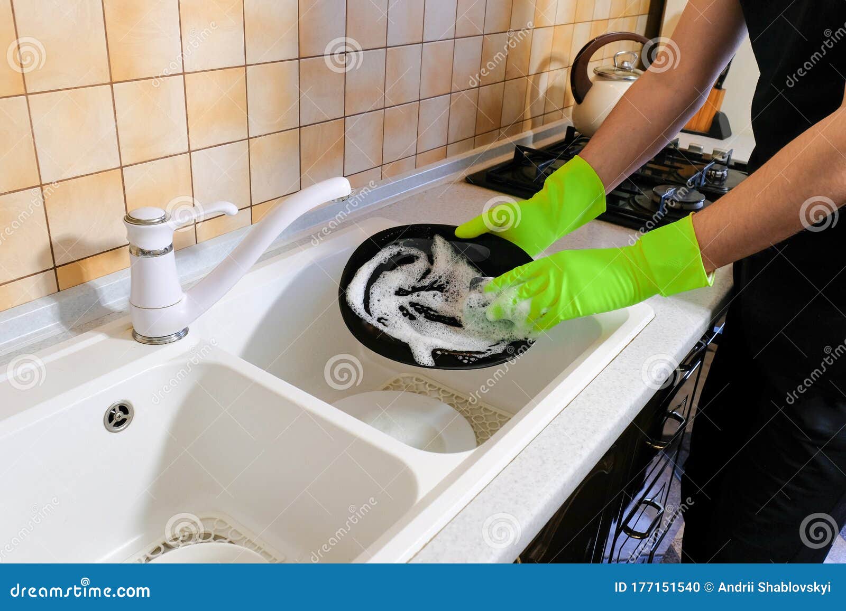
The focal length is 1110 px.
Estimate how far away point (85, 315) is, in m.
1.29
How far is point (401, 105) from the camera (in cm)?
164.5
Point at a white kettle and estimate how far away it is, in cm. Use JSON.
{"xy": [603, 81], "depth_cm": 190.1}
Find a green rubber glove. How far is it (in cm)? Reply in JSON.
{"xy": [603, 277], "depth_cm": 131.3}
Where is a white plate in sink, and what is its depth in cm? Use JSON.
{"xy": [412, 419], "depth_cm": 138.9}
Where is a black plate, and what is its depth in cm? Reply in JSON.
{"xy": [422, 238], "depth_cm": 147.4}
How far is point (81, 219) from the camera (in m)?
1.26
